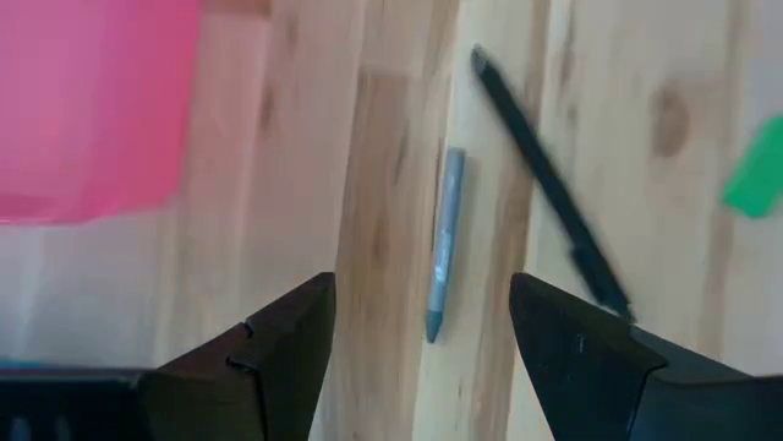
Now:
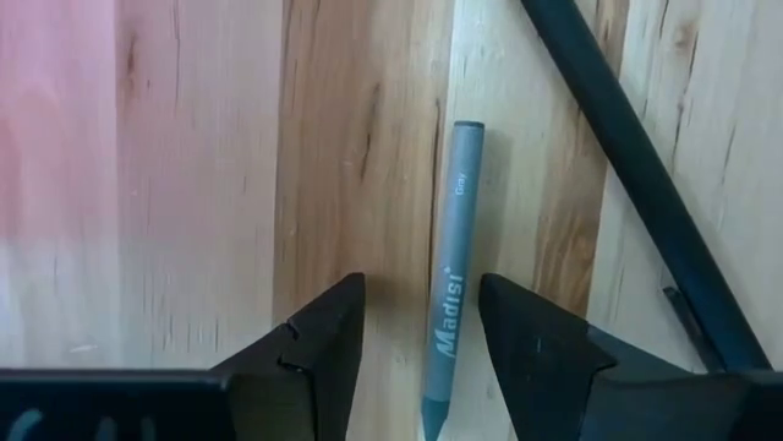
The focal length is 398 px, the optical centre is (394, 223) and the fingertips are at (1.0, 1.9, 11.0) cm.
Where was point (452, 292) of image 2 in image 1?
[445, 242]
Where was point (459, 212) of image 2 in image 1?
[451, 197]
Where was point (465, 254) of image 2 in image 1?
[454, 222]
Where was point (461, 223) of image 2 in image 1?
[453, 202]
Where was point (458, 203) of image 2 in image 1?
[451, 192]
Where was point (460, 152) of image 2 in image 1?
[452, 163]
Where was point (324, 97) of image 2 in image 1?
[376, 138]
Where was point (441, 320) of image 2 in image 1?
[439, 260]
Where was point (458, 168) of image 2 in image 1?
[451, 173]
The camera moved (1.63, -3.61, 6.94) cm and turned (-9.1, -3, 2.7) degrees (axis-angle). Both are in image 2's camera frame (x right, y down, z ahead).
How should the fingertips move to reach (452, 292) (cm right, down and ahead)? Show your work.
In image 1: (445, 242)
Lens distortion: small
With the camera's turn undone = (445, 242) rotated by (9.1, 3, -2.7) degrees = (466, 176)
Disparity in y = 176 − 292 = -116 px
Pixels from centre = 176 − 223 = -47 px
Depth = (focal length × move down − pixels from centre × move ahead) ÷ disparity = (398 × (-3.61) − (-47) × 6.94) ÷ (-116) = (-1436.78 − (-326.18)) ÷ (-116) = -1110.6 ÷ (-116) = 9.6 cm
Right of the camera = (x − centre x) × depth ÷ focal length = (452 − 394) × 9.6 ÷ 398 = 1.4 cm
Down from the camera = (y − centre y) × depth ÷ focal length = (292 − 223) × 9.6 ÷ 398 = 1.7 cm
From the fingertips = (right, down, depth) − fingertips = (1.4, 1.7, 9.6) − (1.0, 1.9, 11.0) = (0.4, -0.2, -1.4) cm
Between the fingers? yes
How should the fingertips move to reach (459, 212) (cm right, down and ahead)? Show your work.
In image 1: (451, 197)
Lens distortion: small
With the camera's turn undone = (451, 197) rotated by (9.1, 3, -2.7) degrees = (471, 128)
Disparity in y = 128 − 212 = -84 px
Pixels from centre = 128 − 223 = -95 px
Depth = (focal length × move down − pixels from centre × move ahead) ÷ disparity = (398 × (-3.61) − (-95) × 6.94) ÷ (-84) = (-1436.78 − (-659.3)) ÷ (-84) = -777.48 ÷ (-84) = 9.3 cm
Right of the camera = (x − centre x) × depth ÷ focal length = (459 − 394) × 9.3 ÷ 398 = 1.5 cm
Down from the camera = (y − centre y) × depth ÷ focal length = (212 − 223) × 9.3 ÷ 398 = -0.3 cm
From the fingertips = (right, down, depth) − fingertips = (1.5, -0.3, 9.3) − (1.0, 1.9, 11.0) = (0.5, -2.2, -1.7) cm
Between the fingers? no
